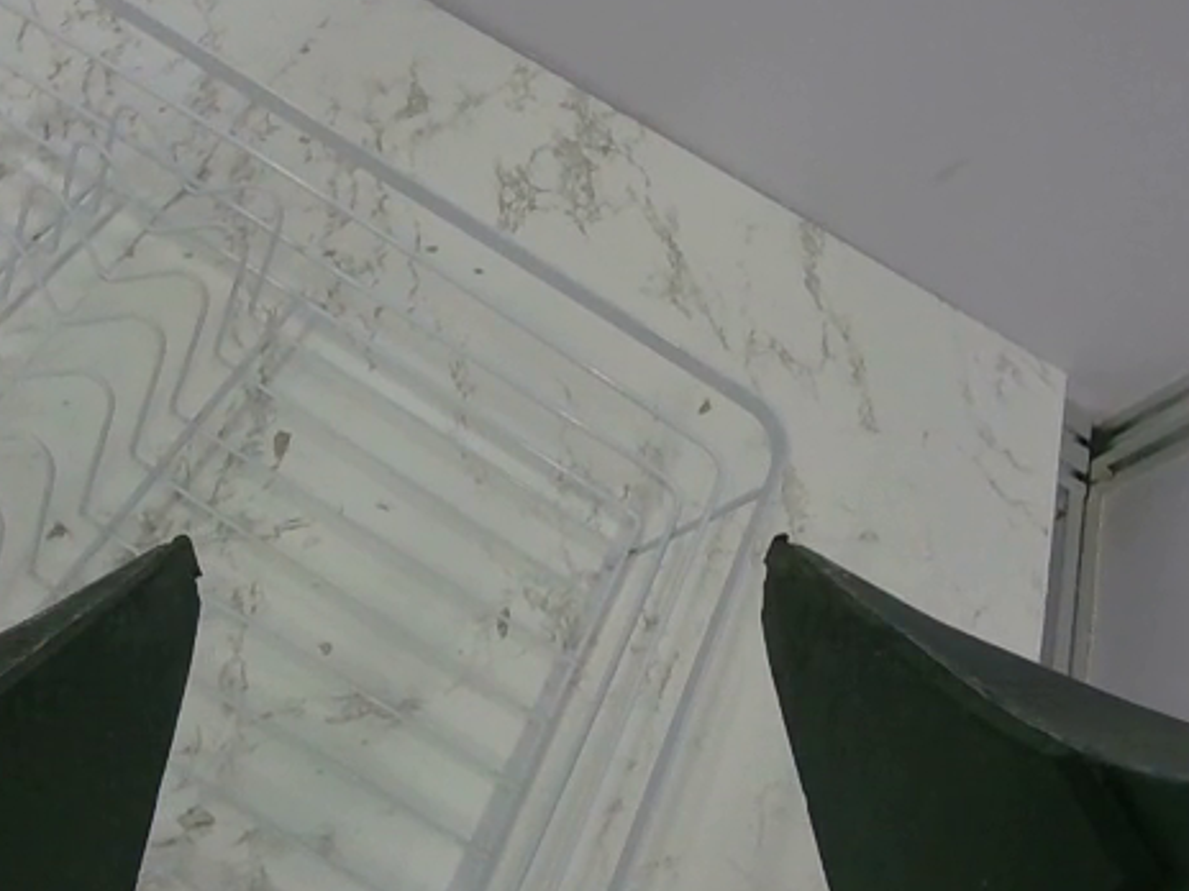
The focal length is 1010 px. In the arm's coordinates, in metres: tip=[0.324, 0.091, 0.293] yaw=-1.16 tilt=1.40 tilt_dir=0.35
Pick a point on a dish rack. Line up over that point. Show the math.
Dish rack: at (47, 300)
Where the gripper would land: (259, 840)
Offset right in the picture ≈ -0.119 m
Offset up in the picture ≈ 0.223 m
Picture right, in the arm's axes = (cos(yaw), sin(yaw)) = (cos(-1.16), sin(-1.16)) = (0.399, -0.917)
Picture up, in the arm's axes = (-sin(yaw), cos(yaw)) = (0.917, 0.399)
Move = offset right × picture right + offset up × picture up = -0.119 × (0.399, -0.917) + 0.223 × (0.917, 0.399) = (0.157, 0.198) m
Goal = tip + move = (0.324, 0.091) + (0.157, 0.198) = (0.481, 0.289) m
Length of the move = √(0.157² + 0.198²) = 0.253 m
Lined up before the move (within 0.02 m)? 0.253 ≥ 0.02, so no
